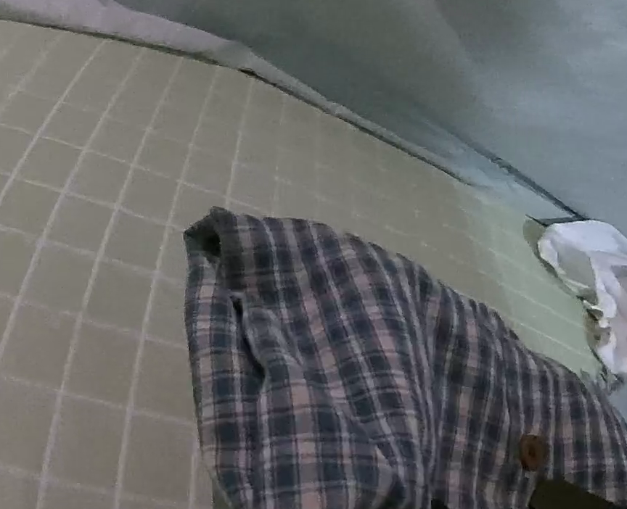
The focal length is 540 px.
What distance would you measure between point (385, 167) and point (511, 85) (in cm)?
15.8

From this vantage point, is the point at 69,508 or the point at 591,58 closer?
the point at 69,508

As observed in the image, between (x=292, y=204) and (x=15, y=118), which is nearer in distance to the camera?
(x=15, y=118)

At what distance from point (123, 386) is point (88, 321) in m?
0.04

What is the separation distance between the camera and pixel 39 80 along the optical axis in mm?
398

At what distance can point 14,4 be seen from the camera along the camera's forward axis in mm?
405

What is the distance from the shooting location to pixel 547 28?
1.490 ft

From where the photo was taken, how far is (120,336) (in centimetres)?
30.0

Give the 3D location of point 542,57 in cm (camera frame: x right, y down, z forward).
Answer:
(21.5, -20.3, 48.2)

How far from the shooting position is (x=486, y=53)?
19.30 inches

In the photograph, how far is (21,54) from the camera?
1.330 feet

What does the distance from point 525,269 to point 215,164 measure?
381mm

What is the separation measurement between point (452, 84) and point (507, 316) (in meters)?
0.24

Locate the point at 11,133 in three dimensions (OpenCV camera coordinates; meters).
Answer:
(-0.218, -0.097, 0.351)

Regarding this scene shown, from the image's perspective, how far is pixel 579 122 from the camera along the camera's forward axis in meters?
0.54

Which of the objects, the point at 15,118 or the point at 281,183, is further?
the point at 281,183

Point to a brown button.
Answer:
(532, 452)

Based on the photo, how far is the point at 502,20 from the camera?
0.46 metres
